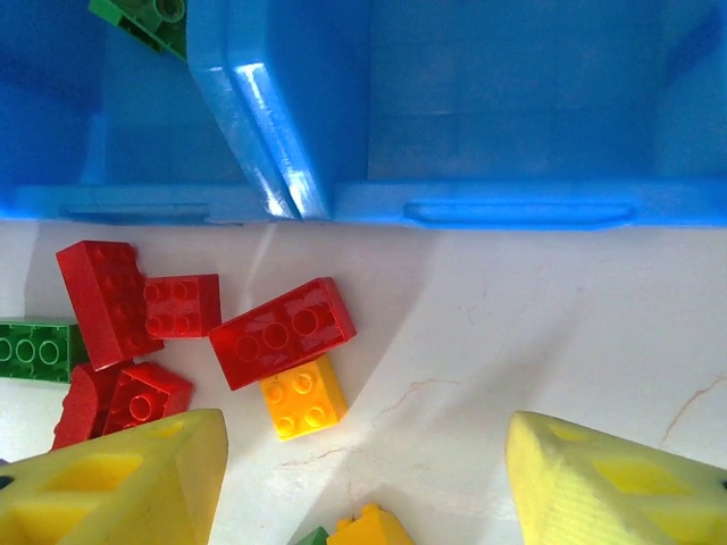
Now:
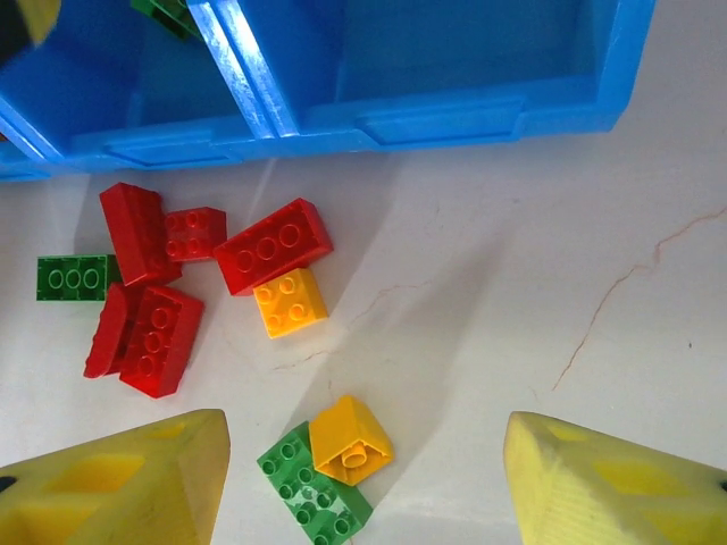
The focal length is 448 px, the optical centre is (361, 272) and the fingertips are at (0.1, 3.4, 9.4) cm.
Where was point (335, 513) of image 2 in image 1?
out of view
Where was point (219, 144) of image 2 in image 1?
[219, 218]
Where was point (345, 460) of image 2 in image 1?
out of view
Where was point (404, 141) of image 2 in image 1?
[451, 221]
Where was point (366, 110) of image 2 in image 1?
[419, 196]
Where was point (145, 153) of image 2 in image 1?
[117, 214]
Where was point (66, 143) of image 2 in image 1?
[9, 196]
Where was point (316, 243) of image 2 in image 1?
[338, 334]
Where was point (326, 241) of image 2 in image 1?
[350, 329]
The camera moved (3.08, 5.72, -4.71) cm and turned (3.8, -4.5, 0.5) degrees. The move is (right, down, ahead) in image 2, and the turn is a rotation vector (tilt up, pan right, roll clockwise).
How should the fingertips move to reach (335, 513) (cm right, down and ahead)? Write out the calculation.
Match in image 1: out of view, so can't triangulate
Depth by eye ≈ 23.9 cm
Right of the camera = (x - centre x) × depth / focal length = (335 - 361) × 23.9 / 448 = -1.4 cm
Down from the camera = (y - centre y) × depth / focal length = (513 - 272) × 23.9 / 448 = 12.9 cm
Offset = (right, down, depth) - fingertips = (-1.4, 12.9, 23.9) - (0.1, 3.4, 9.4) = (-1.5, 9.5, 14.5) cm
Between the fingers? no
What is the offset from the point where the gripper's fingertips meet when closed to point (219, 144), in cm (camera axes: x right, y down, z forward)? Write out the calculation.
Match in image 1: (219, 218)
Lens distortion: small
Corrected for the turn = (219, 218) rotated by (-3.8, 4.5, -0.5) degrees = (257, 250)
Disparity in y = 250 - 144 = 106 px
Pixels from centre = 250 - 272 = -22 px
Depth = (focal length × move down - pixels from centre × move ahead) / disparity = (448 × 5.72 - (-22) × (-4.71)) / 106 = (2562.56 - 103.62) / 106 = 2458.94 / 106 = 23.2 cm
Right of the camera = (x - centre x) × depth / focal length = (219 - 361) × 23.2 / 448 = -7.4 cm
Down from the camera = (y - centre y) × depth / focal length = (144 - 272) × 23.2 / 448 = -6.6 cm
Offset = (right, down, depth) - fingertips = (-7.4, -6.6, 23.2) - (0.1, 3.4, 9.4) = (-7.5, -10.0, 13.8) cm
Between the fingers? no
